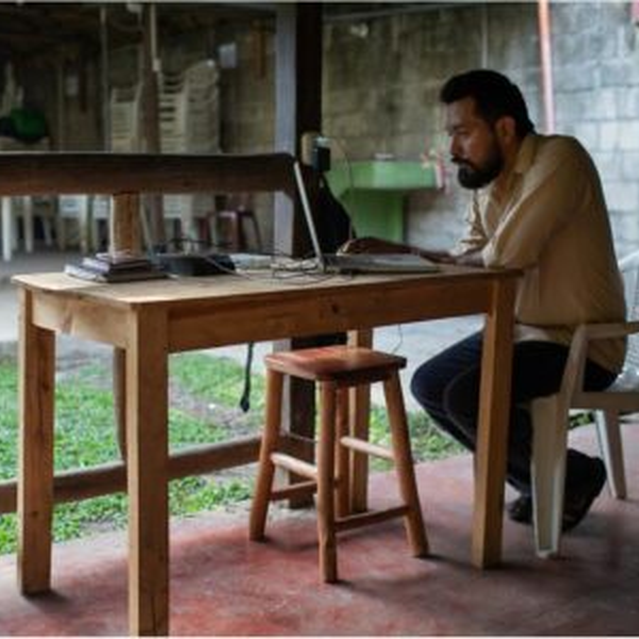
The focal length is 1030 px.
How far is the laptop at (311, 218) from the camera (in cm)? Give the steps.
Opposite edges: (295, 159), (414, 252)
Real size ≈ 37.3 cm
Apparent size = √((414 − 295)² + (252 − 159)²) = 151 px
Depth = focal length × real size / apparent size = 1030 × 37.3 / 151 = 254.4 cm
